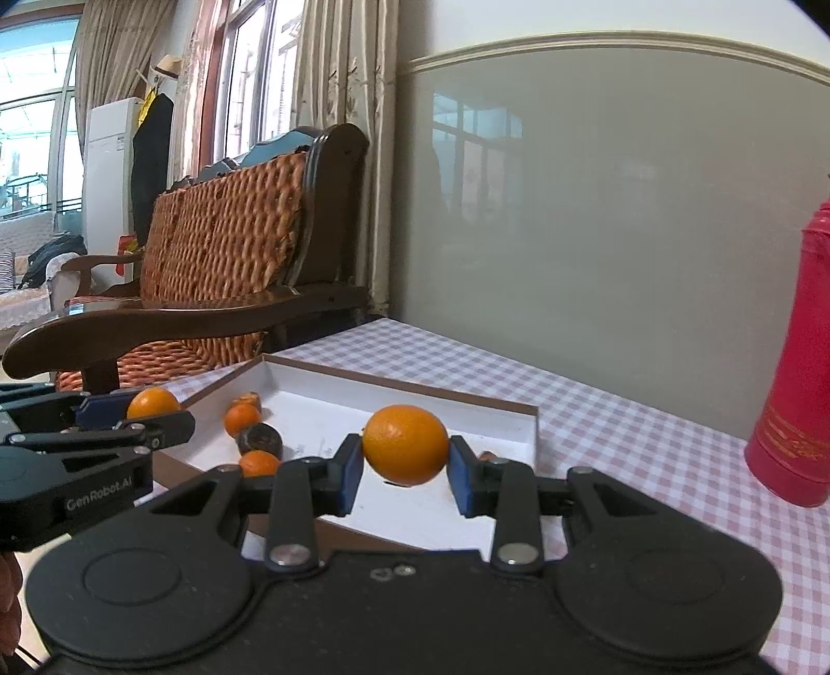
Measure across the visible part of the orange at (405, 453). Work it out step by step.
Real span: about 3.0 cm
Opposite edges: (405, 405), (405, 485)
Span in pixels = 485 - 405 = 80 px
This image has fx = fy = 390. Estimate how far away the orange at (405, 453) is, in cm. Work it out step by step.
Distance = focal length * real span / span in pixels = 390 * 3.0 / 80 = 14.6 cm
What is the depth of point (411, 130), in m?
0.69
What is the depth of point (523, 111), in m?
0.53
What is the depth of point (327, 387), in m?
0.44
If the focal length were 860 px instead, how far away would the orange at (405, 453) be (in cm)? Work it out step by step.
Distance = focal length * real span / span in pixels = 860 * 3.0 / 80 = 32.2 cm
